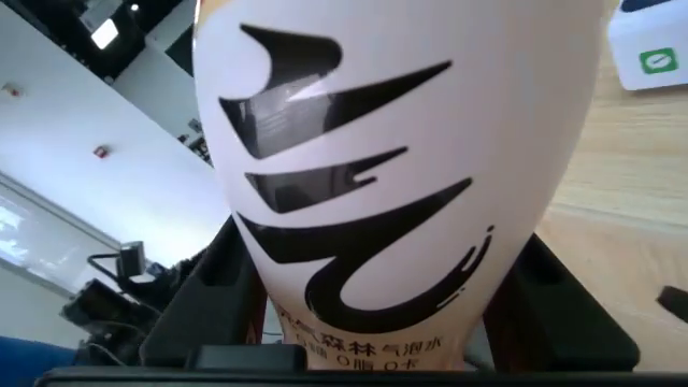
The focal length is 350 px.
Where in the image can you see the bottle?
(388, 194)

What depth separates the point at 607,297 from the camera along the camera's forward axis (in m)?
0.270
